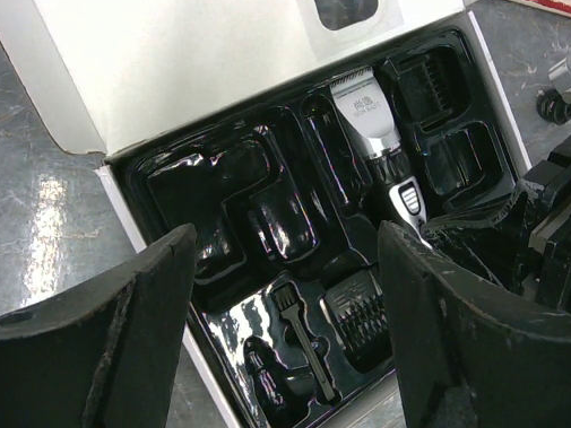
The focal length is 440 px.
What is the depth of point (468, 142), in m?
0.332
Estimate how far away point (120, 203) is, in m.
0.227
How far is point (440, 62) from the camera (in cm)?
31.9
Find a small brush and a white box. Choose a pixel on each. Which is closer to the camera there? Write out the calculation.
Small brush: pixel (286, 298), depth ≈ 26.8 cm
White box: pixel (143, 17), depth ≈ 22.2 cm
Comparison: 22.2 < 26.8
Answer: white box
